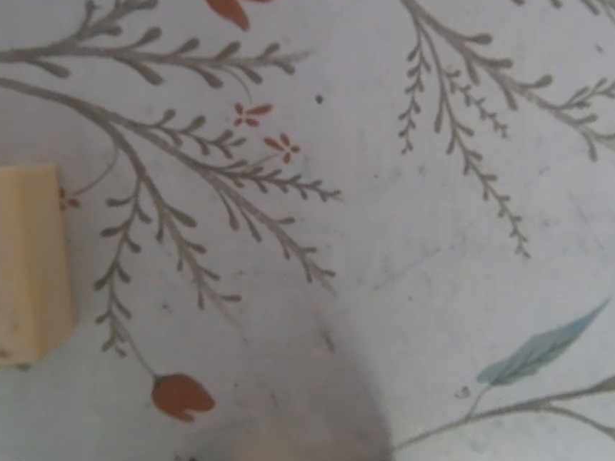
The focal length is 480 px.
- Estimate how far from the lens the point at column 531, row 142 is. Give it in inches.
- It's about 3.6 inches away.
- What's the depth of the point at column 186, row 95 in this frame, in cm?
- About 8.6 centimeters from the camera.
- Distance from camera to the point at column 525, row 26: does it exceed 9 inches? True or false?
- False.
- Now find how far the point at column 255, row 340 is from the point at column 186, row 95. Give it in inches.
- My estimate is 1.8 inches.
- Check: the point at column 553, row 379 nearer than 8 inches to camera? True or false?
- True.
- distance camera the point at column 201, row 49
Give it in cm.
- That's 8.4 centimeters.
